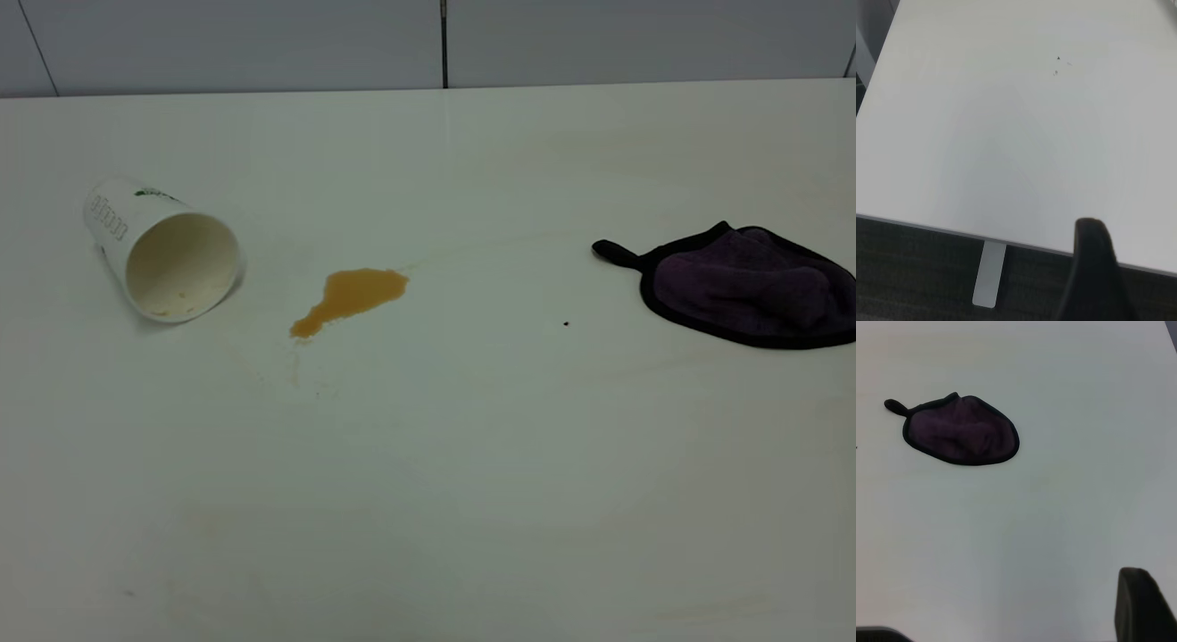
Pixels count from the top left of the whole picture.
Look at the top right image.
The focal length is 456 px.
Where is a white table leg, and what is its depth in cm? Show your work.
Location: (991, 272)
Endpoints: (978, 272), (1000, 276)
Apparent span = sqrt((1000 - 978)**2 + (276 - 272)**2) = 22 px
Physical span ~ 6.7 cm
Depth = focal length * physical span / apparent span = 456 * 6.7 / 22 = 138.9 cm
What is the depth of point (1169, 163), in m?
0.51
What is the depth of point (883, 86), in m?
0.56
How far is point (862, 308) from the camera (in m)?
1.37
